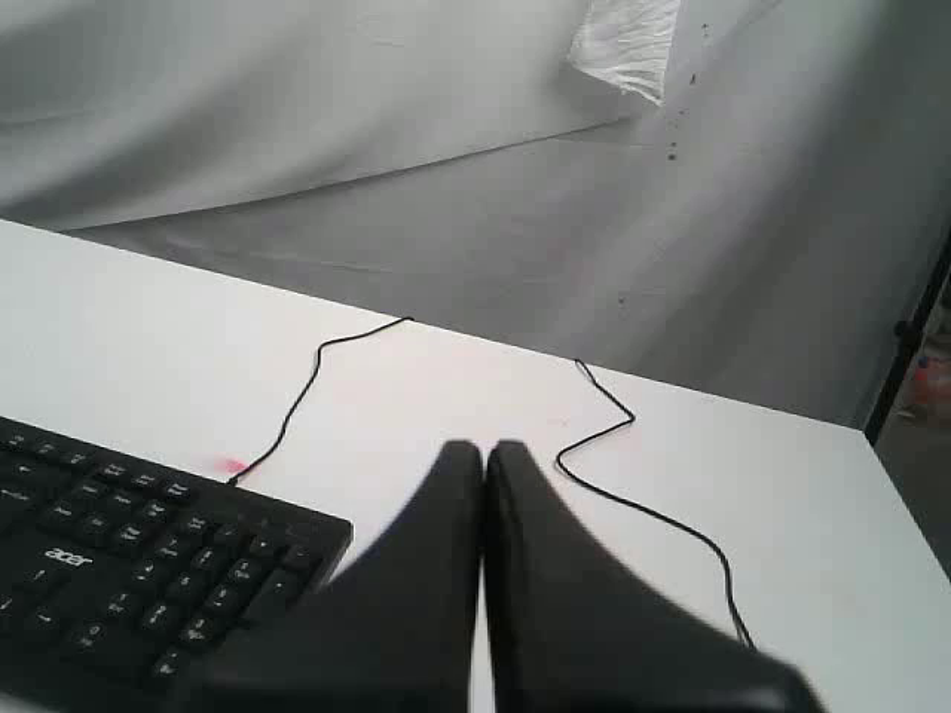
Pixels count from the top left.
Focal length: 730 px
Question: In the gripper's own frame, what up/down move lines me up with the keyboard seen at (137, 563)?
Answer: down 15.4 cm

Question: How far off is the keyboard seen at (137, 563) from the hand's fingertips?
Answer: 29.2 cm

